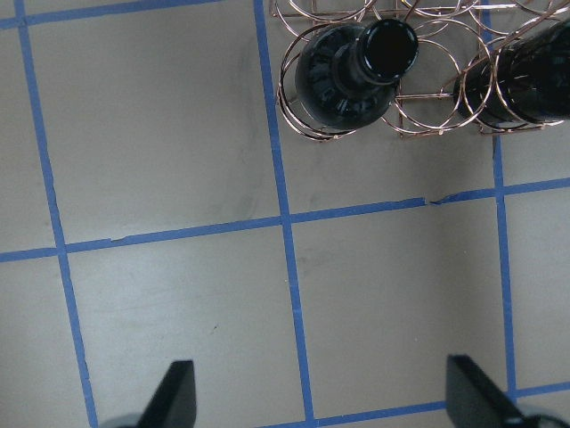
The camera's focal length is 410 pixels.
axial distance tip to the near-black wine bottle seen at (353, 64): 2 inches
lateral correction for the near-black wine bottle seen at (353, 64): Right
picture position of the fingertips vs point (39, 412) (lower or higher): Higher
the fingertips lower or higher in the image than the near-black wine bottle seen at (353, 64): Lower
